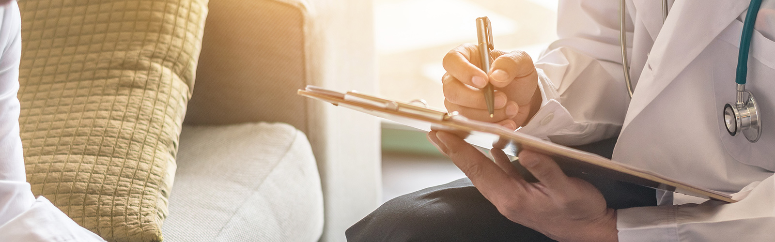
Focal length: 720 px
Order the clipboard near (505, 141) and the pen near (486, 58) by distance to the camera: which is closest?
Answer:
The clipboard is the nearer one.
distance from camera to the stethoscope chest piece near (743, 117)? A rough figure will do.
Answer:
Roughly 56 cm.
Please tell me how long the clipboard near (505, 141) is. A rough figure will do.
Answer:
Around 30 cm long.
